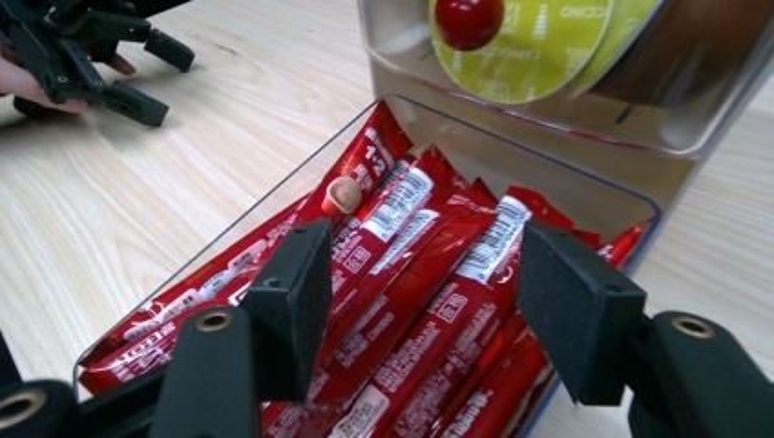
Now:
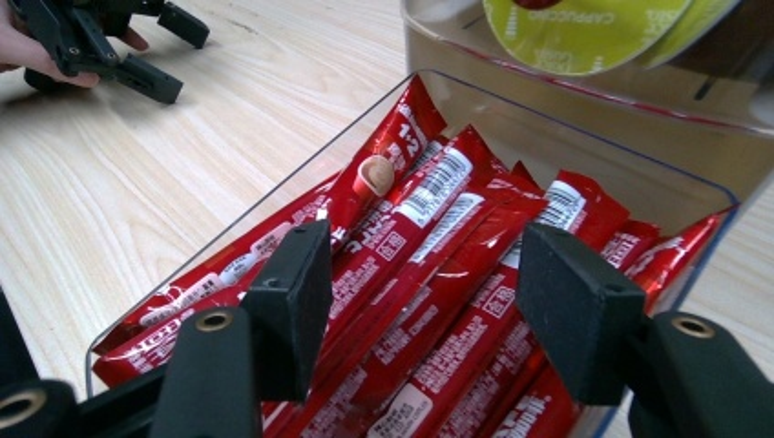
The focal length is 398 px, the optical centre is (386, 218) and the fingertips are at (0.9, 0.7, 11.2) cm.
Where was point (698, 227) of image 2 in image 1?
[627, 235]
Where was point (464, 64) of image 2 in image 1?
[424, 91]
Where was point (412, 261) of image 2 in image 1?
[371, 273]
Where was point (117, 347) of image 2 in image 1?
[102, 359]
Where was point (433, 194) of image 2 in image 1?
[396, 210]
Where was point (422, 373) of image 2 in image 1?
[382, 374]
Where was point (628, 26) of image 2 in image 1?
[553, 61]
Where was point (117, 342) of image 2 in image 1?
[102, 355]
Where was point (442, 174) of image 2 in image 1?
[405, 192]
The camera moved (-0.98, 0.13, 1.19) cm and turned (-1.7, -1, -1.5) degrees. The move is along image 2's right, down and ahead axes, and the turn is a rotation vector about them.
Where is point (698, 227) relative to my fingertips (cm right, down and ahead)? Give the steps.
In image 1: (627, 235)
Lens distortion: small
Without the rotation = (627, 235) rotated by (1.7, 1, 1.5) degrees = (636, 230)
Disparity in x = 636 - 698 = -62 px
Pixels from centre = 636 - 386 = 250 px
Depth = (focal length * move right - pixels from centre * move ahead) / disparity = (398 * (-0.98) - 250 * 1.19) / (-62) = (-390.04 - 297.5) / (-62) = -687.54 / (-62) = 11.1 cm
Right of the camera = (x - centre x) * depth / focal length = (698 - 386) * 11.1 / 398 = 8.7 cm
Down from the camera = (y - centre y) * depth / focal length = (227 - 218) * 11.1 / 398 = 0.3 cm
Offset = (right, down, depth) - fingertips = (8.7, 0.3, 11.1) - (0.9, 0.7, 11.2) = (7.8, -0.4, -0.1) cm
Between the fingers? no
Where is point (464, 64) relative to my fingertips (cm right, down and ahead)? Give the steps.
In image 1: (424, 91)
Lens distortion: small
Without the rotation = (424, 91) rotated by (1.7, 1, 1.5) degrees = (435, 79)
Disparity in x = 435 - 464 = -29 px
Pixels from centre = 435 - 386 = 49 px
Depth = (focal length * move right - pixels from centre * move ahead) / disparity = (398 * (-0.98) - 49 * 1.19) / (-29) = (-390.04 - 58.31) / (-29) = -448.35 / (-29) = 15.5 cm
Right of the camera = (x - centre x) * depth / focal length = (464 - 386) * 15.5 / 398 = 3.0 cm
Down from the camera = (y - centre y) * depth / focal length = (64 - 218) * 15.5 / 398 = -6.0 cm
Offset = (right, down, depth) - fingertips = (3.0, -6.0, 15.5) - (0.9, 0.7, 11.2) = (2.1, -6.7, 4.3) cm
Between the fingers? no
